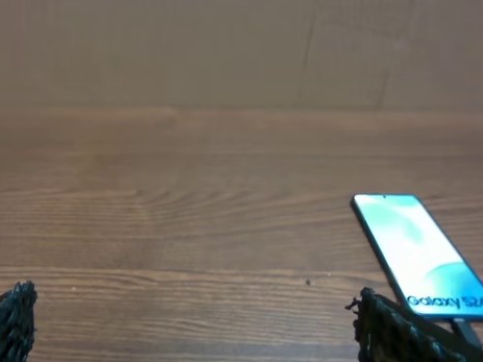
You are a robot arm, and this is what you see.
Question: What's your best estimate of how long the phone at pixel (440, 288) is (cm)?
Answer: 15.2 centimeters

